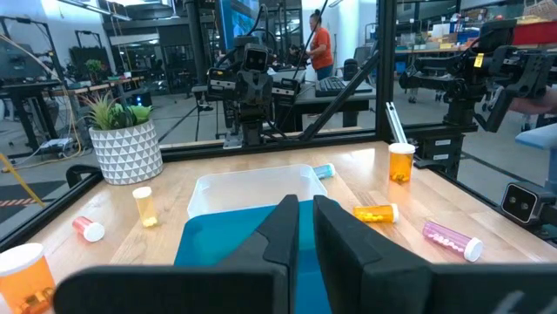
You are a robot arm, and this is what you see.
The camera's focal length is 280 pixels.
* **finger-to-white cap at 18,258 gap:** 34cm.
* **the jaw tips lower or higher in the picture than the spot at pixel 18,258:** Higher.
